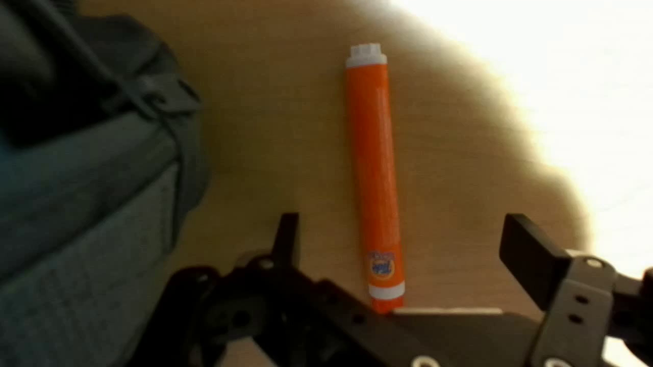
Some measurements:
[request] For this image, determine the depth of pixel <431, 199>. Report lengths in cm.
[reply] Pixel <431, 199> sits about 17.0 centimetres away.
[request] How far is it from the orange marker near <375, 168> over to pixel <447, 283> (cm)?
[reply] Best guess: 7.1 centimetres.
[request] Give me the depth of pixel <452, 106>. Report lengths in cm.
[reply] The depth is 16.1 centimetres.
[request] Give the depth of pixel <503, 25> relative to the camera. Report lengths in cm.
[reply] It's roughly 15.5 centimetres from the lens.
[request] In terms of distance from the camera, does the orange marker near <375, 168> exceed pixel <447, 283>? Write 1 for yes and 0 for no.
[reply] 0
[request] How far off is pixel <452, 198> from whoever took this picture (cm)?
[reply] That's 17.1 centimetres.
